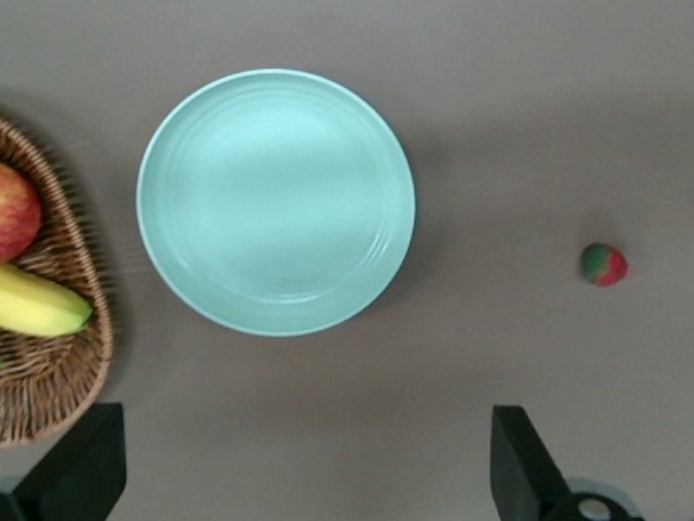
<question>Robot self-check: advance 39 cm in gripper direction; still short of the pale green plate at (277, 189)?</question>
<answer>No</answer>
<question>How far must I translate sideways so my jaws align with the pale green plate at (277, 189)? (Unit: cm) Reply in plain English.</question>
<answer>4.3 cm left, more or less.</answer>
<question>How far do I need to slide sideways to line up with the basket at (50, 377)? (Unit: cm) Reply in plain English.</question>
<answer>22.8 cm left to line up with the basket at (50, 377).</answer>
<question>50 cm forward along the gripper axis — would that still leave it short of the basket at (50, 377)?</question>
<answer>No</answer>
